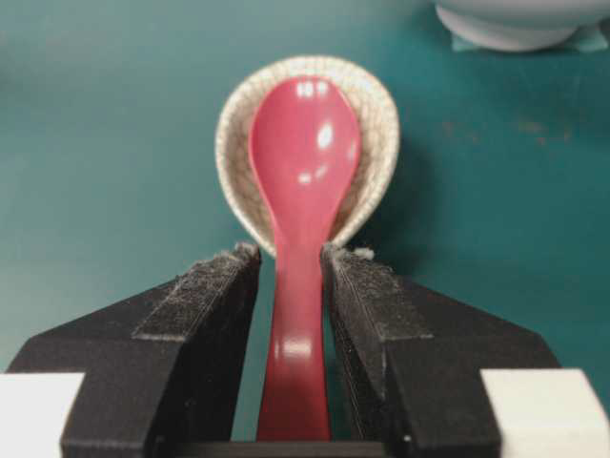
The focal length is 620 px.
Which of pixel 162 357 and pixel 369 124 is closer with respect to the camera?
pixel 162 357

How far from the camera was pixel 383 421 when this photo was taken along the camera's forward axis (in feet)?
0.305

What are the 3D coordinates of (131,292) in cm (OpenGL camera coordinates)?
(-5.8, -1.9, -21.1)

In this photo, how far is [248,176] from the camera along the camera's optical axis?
0.216 m

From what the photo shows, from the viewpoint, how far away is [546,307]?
0.198m

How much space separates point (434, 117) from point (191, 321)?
180 mm

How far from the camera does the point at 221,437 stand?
11.7 centimetres

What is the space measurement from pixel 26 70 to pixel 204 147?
0.341 feet

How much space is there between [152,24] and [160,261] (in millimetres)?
140

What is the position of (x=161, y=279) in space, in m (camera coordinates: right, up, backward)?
(-0.048, -0.014, -0.214)

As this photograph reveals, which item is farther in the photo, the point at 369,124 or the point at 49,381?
the point at 369,124

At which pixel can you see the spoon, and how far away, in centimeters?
(306, 154), 21.5 centimeters

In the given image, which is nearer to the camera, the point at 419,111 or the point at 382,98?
the point at 382,98

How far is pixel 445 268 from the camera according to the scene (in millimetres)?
209

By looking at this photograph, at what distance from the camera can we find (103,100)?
0.270m

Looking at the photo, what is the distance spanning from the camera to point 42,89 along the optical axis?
10.91 inches

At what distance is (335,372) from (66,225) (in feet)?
0.379

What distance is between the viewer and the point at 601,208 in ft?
0.717
